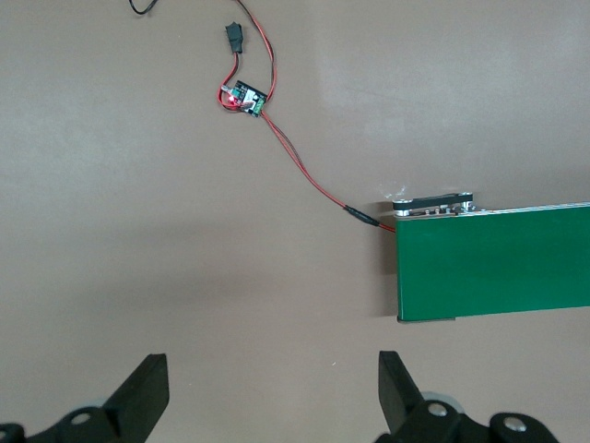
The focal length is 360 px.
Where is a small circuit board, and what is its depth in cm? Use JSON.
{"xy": [244, 92], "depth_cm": 51.4}
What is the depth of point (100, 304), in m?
0.585
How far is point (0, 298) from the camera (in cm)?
58.2
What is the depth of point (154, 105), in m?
0.527
